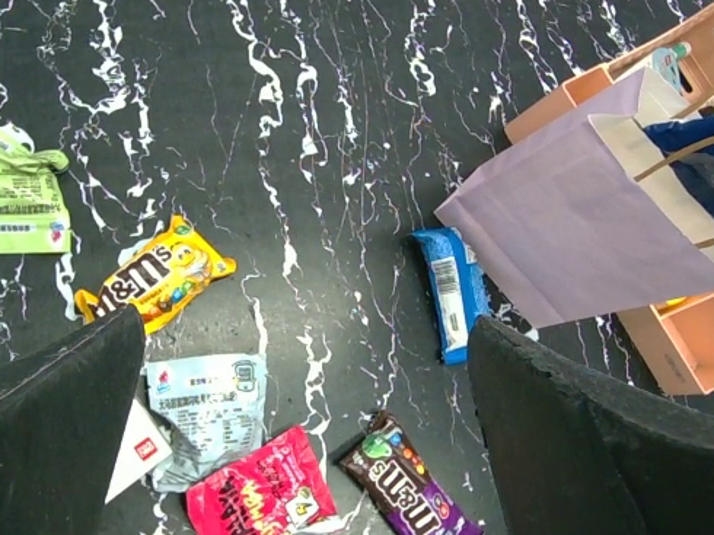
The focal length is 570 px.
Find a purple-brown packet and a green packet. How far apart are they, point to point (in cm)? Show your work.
Purple-brown packet: at (385, 464), depth ≈ 44.6 cm
Green packet: at (3, 209), depth ≈ 41.4 cm
Offset in the image plane ≈ 34.5 cm
Depth offset = 44.6 - 41.4 = 3.2 cm
Straight-line distance = √(offset in the image plane² + depth offset²) = √(34.5² + 3.2²) = 34.6 cm
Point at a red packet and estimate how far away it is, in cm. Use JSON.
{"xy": [249, 508], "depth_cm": 40.9}
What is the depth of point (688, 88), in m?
0.71
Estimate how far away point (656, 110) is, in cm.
38.4
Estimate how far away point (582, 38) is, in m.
0.68
